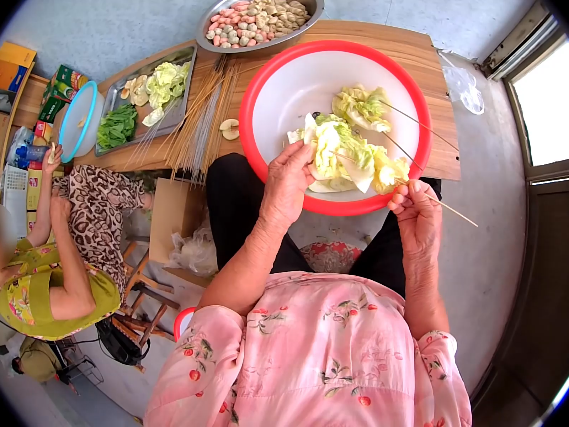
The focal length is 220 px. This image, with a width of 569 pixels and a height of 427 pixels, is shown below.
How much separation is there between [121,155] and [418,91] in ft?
3.058

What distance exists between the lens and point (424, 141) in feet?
1.090

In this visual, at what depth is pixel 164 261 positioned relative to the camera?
2.295 ft

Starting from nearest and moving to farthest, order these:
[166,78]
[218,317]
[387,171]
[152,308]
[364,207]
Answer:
[218,317], [387,171], [364,207], [166,78], [152,308]

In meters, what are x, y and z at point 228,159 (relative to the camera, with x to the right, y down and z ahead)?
(-0.107, -0.103, 0.400)

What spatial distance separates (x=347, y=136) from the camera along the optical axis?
1.395 ft

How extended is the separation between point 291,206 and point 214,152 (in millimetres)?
320

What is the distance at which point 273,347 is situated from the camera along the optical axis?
0.216m

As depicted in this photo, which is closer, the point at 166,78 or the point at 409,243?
the point at 409,243

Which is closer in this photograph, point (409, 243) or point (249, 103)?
point (409, 243)

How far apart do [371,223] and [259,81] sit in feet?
1.971

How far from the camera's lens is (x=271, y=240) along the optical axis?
0.314 m

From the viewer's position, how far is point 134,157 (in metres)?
0.514

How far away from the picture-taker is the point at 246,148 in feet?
1.275

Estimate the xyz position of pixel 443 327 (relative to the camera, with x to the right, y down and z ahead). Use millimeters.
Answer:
(270, 193, 259)

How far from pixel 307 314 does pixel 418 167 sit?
307 mm

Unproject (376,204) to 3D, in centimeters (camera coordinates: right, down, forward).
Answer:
(16.2, -1.6, 36.2)

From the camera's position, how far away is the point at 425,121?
1.068ft

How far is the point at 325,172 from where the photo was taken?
0.323 meters

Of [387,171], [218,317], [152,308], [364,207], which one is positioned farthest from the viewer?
[152,308]

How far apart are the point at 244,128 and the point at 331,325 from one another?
36.4 cm

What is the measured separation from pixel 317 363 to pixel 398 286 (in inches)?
10.64
